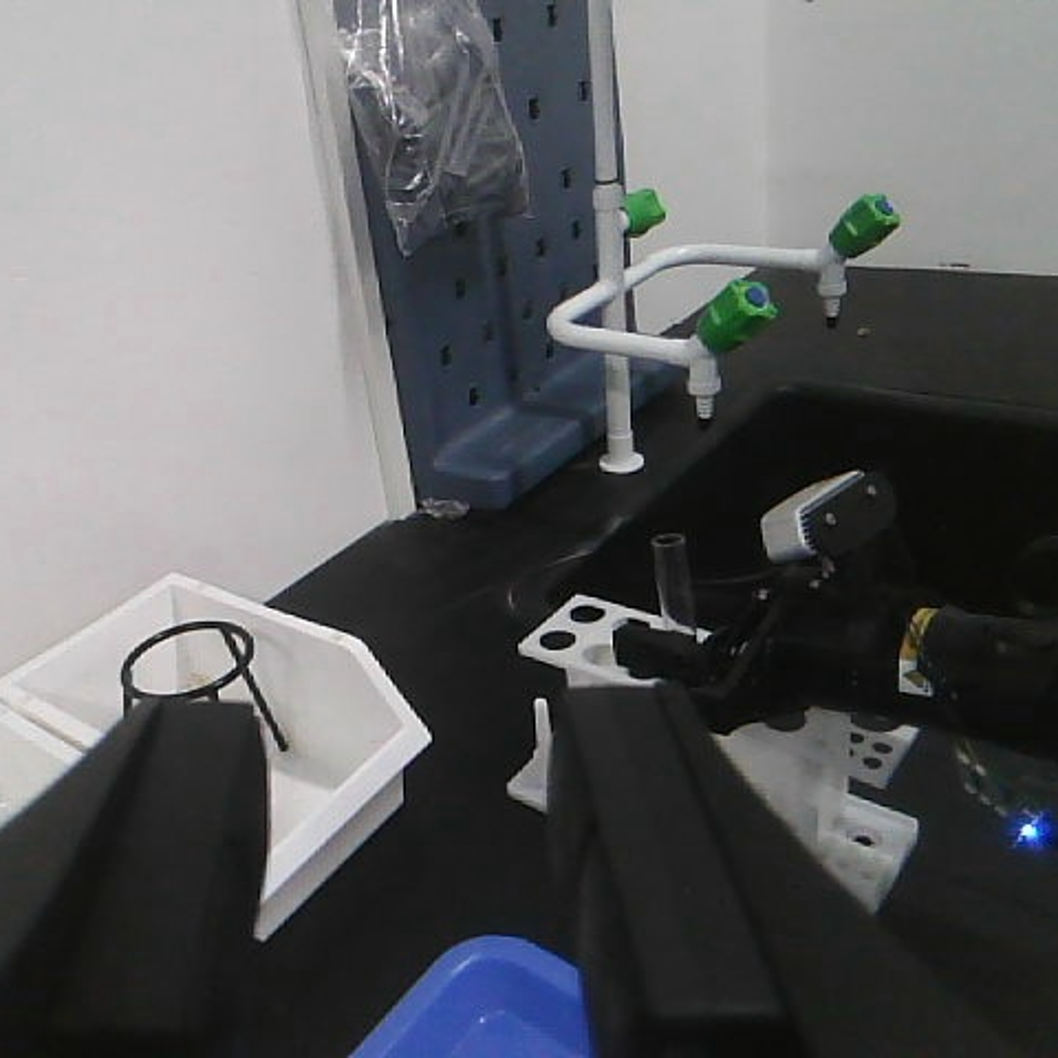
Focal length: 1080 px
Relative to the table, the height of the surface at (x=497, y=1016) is 0.000 m.
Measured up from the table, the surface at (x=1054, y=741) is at 0.182 m.
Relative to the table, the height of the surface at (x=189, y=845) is 0.427 m.
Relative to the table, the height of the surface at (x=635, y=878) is 0.425 m.
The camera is 0.490 m above the table.
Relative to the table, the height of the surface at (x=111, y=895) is 0.429 m.
